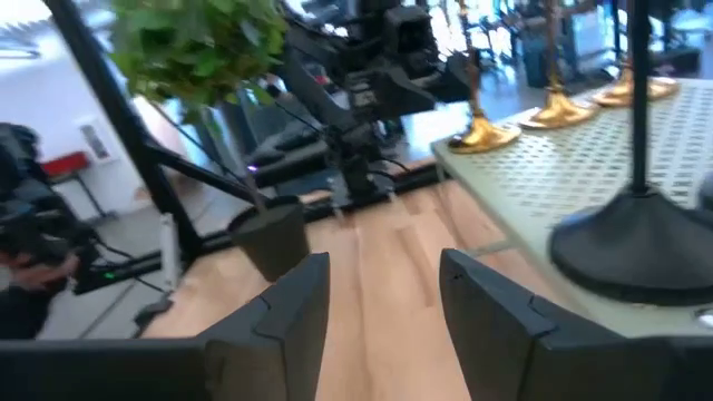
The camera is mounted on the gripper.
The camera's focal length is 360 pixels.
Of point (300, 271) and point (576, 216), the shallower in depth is point (300, 271).
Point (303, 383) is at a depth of 0.071 m.
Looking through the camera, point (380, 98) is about 0.434 m away.
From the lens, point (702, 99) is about 0.282 m away.
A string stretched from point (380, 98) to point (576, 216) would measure 0.297 m.
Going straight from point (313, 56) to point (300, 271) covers 0.583 m.
